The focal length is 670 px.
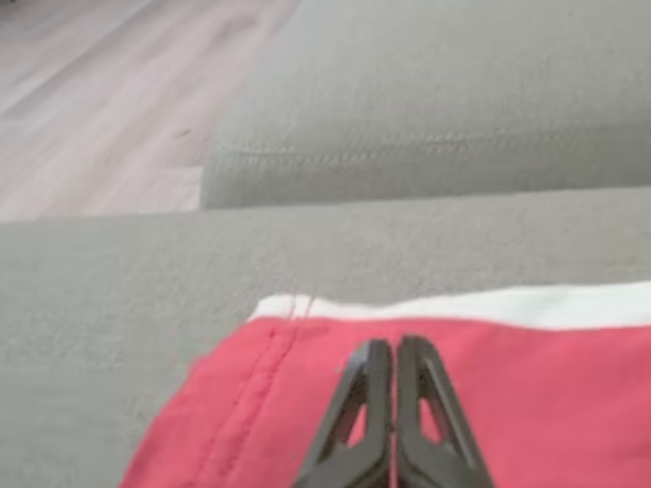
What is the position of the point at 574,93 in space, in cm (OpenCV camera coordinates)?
(16.0, -9.7, 42.9)

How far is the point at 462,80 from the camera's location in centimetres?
46.3

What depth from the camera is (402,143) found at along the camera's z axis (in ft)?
1.49

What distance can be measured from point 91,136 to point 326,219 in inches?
50.99

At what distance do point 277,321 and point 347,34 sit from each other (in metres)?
0.42

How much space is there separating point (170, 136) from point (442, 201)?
1174mm

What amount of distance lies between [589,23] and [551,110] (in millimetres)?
91

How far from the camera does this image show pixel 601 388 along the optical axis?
0.475 ft

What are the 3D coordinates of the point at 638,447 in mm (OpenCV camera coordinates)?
(65, 43, 133)

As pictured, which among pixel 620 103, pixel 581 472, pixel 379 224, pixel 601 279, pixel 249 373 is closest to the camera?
pixel 581 472

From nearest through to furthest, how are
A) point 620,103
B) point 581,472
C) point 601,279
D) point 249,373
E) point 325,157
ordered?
point 581,472, point 249,373, point 601,279, point 620,103, point 325,157

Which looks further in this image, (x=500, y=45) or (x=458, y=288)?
(x=500, y=45)

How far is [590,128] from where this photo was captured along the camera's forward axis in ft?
1.36

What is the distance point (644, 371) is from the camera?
0.475 ft

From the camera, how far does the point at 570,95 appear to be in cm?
43.0

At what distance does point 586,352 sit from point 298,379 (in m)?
0.07

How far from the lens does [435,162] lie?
44.5 centimetres

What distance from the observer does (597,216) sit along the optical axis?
0.865 ft

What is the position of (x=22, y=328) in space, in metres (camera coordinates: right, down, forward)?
(-0.122, 0.035, 0.281)

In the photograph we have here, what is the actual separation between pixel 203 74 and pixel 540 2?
4.116 ft

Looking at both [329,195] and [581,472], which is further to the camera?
[329,195]

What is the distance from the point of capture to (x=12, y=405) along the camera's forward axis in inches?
9.43

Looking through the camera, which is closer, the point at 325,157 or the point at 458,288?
the point at 458,288
